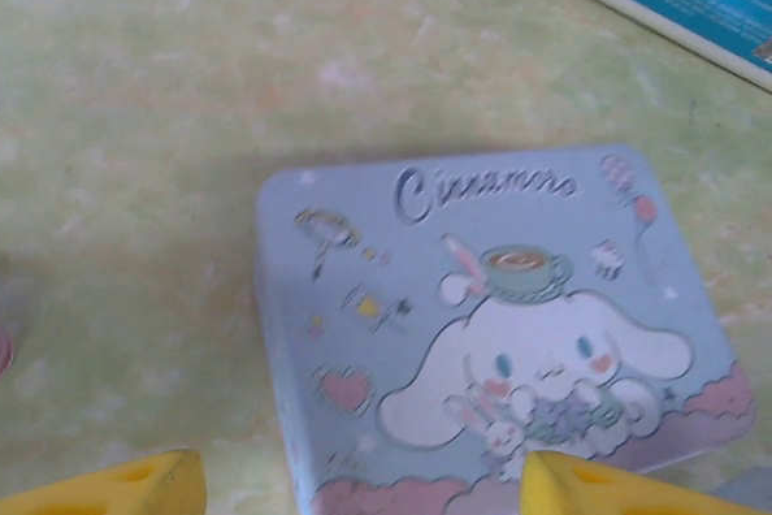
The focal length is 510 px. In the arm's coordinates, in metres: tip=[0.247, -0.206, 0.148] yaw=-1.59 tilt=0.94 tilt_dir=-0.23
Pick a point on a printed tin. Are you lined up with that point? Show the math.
Printed tin: at (486, 350)
Going straight down, the gripper lands at: (306, 463)
Offset right in the image ≈ 0.060 m
Offset up in the image ≈ 0.038 m
Image right, in the arm's axes = (cos(yaw), sin(yaw)) = (cos(-1.59), sin(-1.59)) = (-0.019, -1.000)
Image up, in the arm's axes = (-sin(yaw), cos(yaw)) = (1.000, -0.019)
Move = offset right * image right + offset up * image up = 0.060 * (-0.019, -1.000) + 0.038 * (1.000, -0.019) = (0.037, -0.061) m
New position = tip + move = (0.247, -0.206) + (0.037, -0.061) = (0.284, -0.267) m
Length of the move = sqrt(0.037^2 + (-0.061)^2) = 0.071 m
Lined up (within 0.02 m)? 0.071 >= 0.02, so no
